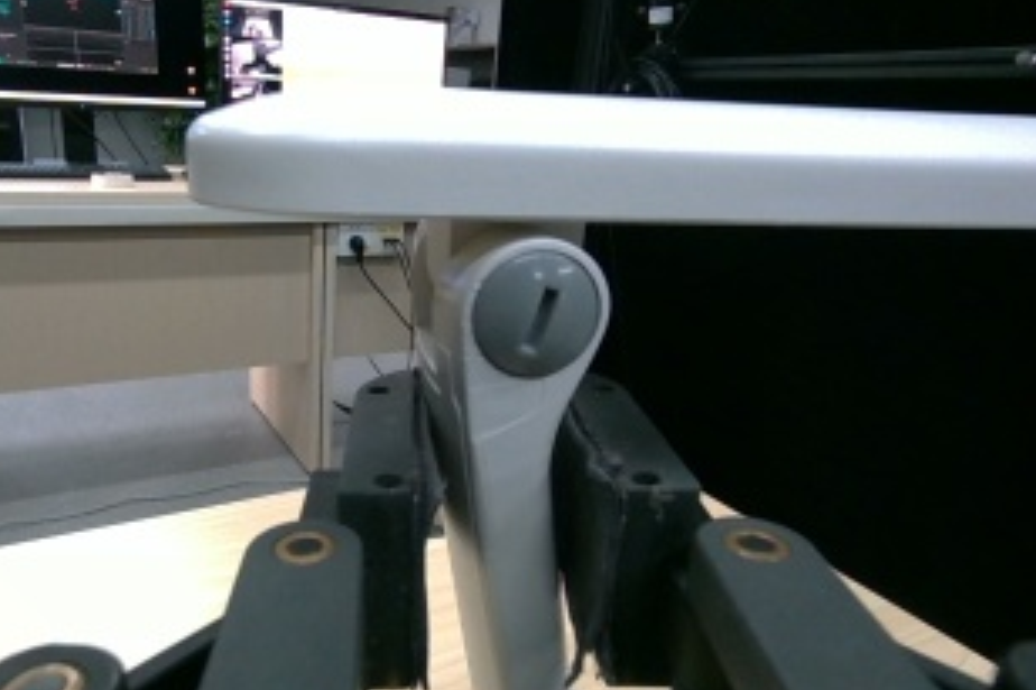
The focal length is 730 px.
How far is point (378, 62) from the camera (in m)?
1.955
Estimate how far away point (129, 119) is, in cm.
191.1
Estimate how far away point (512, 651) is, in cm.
9.3
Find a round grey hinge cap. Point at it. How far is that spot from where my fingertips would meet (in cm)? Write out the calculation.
Where the fingertips would meet: at (488, 429), depth: about 11.4 cm
Round grey hinge cap: at (539, 297), depth: about 7.6 cm
Ahead = object depth - fingertip depth = 7.6 - 11.4 = -3.8 cm
Right of the fingertips: about 0.2 cm
Down from the fingertips: about -1.6 cm
Total distance = sqrt(ahead^2 + right^2 + down^2) = sqrt((-3.8)^2 + 0.2^2 + (-1.6)^2) = 4.1 cm
